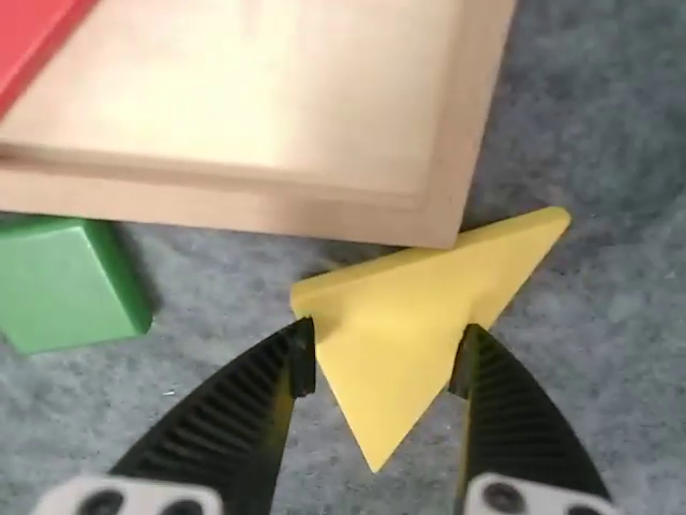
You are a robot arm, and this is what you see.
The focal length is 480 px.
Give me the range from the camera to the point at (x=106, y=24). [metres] The depth is 0.095m.
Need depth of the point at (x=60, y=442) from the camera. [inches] The camera is 6.2in from the point at (x=60, y=442).
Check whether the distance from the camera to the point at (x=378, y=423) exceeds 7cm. yes
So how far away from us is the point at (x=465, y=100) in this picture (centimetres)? That's 9.6cm.
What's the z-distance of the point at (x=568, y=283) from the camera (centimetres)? 12.5cm.
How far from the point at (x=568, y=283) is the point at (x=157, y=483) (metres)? Looks like 0.103m.
